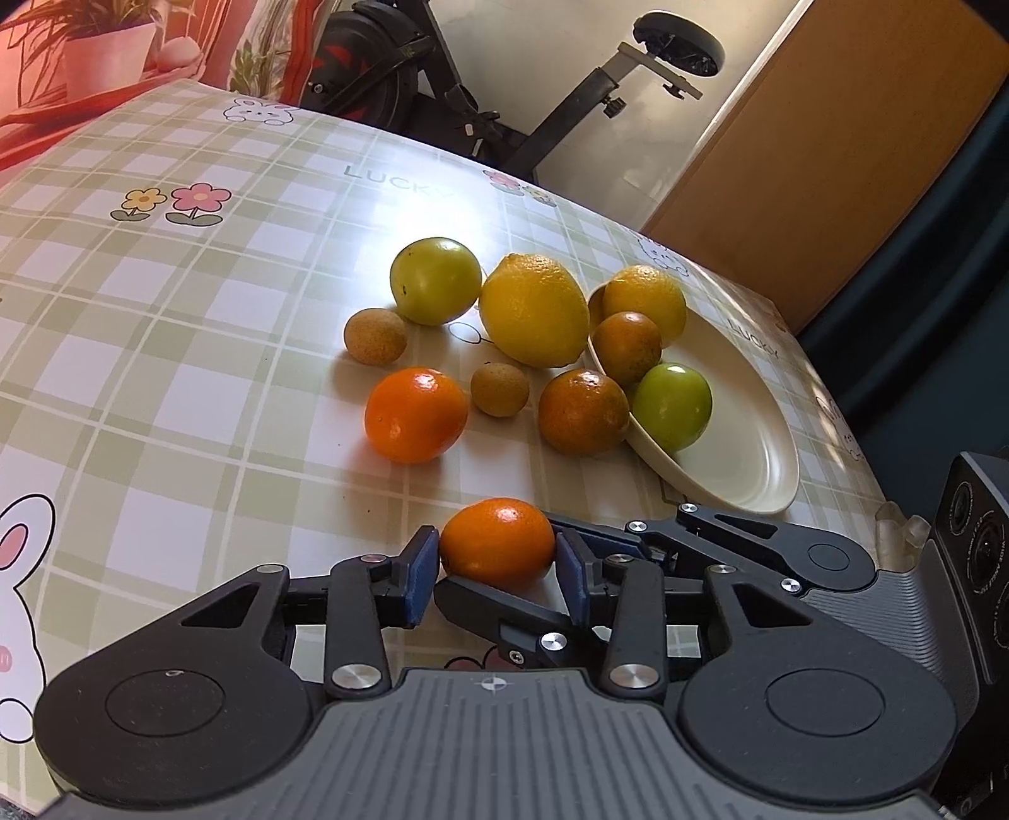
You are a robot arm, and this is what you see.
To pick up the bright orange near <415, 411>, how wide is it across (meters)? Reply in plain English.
The physical width of the bright orange near <415, 411> comes out to 0.040 meters.
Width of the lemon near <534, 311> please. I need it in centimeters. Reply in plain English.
Edge to edge, the lemon near <534, 311> spans 5.6 centimeters.
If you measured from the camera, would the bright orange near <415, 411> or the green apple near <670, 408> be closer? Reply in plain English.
The bright orange near <415, 411> and the green apple near <670, 408> differ in depth, and the closer of them is the bright orange.
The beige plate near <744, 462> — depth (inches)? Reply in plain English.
The z-distance from the camera to the beige plate near <744, 462> is 11.8 inches.
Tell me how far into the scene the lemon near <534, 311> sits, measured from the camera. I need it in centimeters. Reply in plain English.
The z-distance from the camera to the lemon near <534, 311> is 22.5 centimeters.
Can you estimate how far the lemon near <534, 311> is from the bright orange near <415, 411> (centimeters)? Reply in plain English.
Taking depth into account, the bright orange near <415, 411> and the lemon near <534, 311> are 8.8 centimeters apart.
